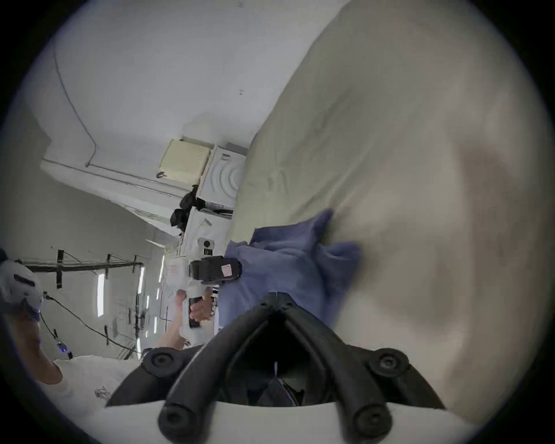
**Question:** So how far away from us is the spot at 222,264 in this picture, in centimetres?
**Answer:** 30.5

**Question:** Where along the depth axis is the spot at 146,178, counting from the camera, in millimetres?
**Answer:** 1808

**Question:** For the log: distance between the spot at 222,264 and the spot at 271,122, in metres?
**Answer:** 0.794

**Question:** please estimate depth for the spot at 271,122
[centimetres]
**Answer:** 78.9

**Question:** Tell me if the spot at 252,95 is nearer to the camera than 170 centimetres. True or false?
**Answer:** True.

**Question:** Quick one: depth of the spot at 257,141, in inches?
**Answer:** 40.3

